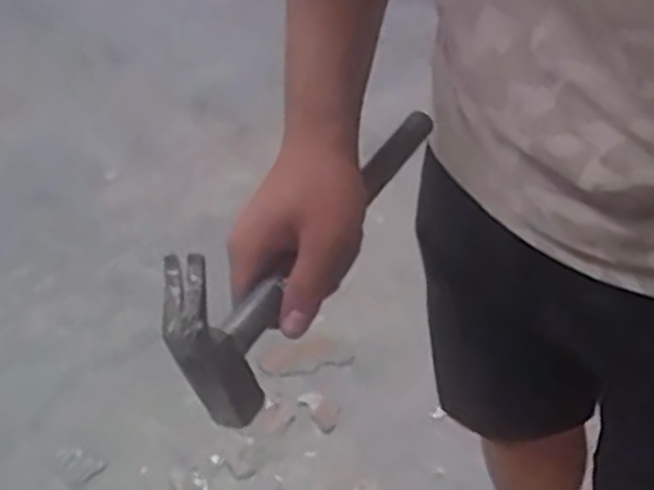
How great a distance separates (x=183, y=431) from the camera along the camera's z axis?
58.72 inches

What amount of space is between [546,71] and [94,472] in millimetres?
1267

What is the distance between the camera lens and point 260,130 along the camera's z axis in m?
2.336

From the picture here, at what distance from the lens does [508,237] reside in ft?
2.142

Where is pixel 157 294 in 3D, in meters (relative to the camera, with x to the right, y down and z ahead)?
(-0.385, 0.112, 1.843)

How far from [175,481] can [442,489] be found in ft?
1.509

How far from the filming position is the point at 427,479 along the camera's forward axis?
4.445 feet

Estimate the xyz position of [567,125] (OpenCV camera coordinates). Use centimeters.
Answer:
(13.0, -6.5, 43.4)

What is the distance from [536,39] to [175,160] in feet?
6.300

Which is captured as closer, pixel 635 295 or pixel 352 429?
pixel 635 295

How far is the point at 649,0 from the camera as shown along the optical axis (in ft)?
0.918

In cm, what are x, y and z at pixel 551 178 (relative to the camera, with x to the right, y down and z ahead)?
(14.6, -4.3, 52.4)

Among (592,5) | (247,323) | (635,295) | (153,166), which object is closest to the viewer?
(592,5)

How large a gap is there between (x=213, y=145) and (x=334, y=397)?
40.12 inches

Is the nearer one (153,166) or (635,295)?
(635,295)

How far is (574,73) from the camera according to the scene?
1.294 ft

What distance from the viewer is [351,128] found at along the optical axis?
0.517 metres

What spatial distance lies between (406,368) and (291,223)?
1059mm

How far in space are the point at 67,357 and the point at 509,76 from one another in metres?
1.438

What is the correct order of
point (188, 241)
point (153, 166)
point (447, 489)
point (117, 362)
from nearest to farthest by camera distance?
point (447, 489)
point (117, 362)
point (188, 241)
point (153, 166)

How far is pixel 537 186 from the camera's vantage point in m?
0.534

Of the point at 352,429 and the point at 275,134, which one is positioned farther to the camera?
the point at 275,134

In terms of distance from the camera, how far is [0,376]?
1.667 m
